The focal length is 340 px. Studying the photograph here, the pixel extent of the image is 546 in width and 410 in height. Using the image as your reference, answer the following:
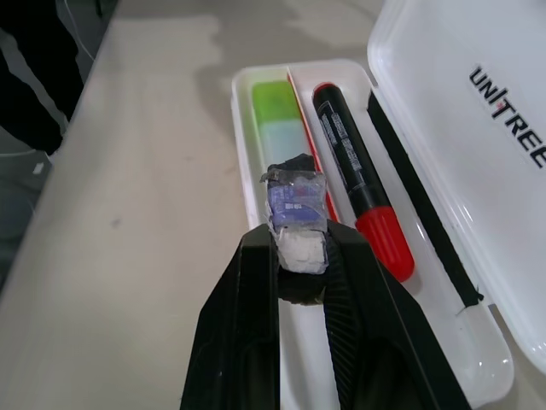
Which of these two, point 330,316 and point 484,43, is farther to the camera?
point 484,43

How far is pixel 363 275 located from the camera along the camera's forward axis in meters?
0.069

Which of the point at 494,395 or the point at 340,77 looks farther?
the point at 340,77

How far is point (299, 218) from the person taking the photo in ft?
0.285

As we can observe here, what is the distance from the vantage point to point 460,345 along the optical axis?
0.137 meters

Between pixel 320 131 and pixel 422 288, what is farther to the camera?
pixel 320 131

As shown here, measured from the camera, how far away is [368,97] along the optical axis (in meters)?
0.218

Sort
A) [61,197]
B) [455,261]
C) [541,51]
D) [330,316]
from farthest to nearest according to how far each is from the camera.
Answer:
[61,197]
[455,261]
[541,51]
[330,316]

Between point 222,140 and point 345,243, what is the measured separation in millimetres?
151

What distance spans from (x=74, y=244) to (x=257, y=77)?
151 millimetres

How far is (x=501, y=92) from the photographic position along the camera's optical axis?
13.6cm

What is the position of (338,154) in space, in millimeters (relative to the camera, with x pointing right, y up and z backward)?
(39, 27, -183)

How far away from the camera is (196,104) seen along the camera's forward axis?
0.231 metres

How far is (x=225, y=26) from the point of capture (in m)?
0.286

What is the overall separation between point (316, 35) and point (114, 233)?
22.3cm

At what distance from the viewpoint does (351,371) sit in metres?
0.065

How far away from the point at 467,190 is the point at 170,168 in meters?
0.158

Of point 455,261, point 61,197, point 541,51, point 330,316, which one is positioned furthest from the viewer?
point 61,197

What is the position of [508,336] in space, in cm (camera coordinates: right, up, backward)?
(10.5, -5.8, -14.4)

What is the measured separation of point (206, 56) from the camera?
0.860 feet

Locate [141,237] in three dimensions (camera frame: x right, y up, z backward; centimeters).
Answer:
(-6.5, -1.7, -17.5)

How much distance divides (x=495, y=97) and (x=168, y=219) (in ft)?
0.533

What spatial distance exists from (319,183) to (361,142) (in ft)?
0.327
